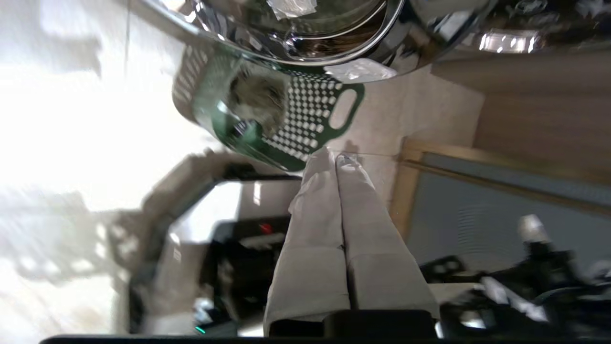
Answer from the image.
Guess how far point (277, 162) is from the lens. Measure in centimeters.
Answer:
76.4 cm.
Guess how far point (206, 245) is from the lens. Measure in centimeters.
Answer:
71.1 cm.
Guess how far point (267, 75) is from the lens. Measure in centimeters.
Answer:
90.1 cm.
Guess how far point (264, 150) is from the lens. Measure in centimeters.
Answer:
87.2 cm.
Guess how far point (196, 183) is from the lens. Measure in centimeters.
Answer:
90.8 cm.
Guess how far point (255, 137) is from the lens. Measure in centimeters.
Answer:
94.2 cm.
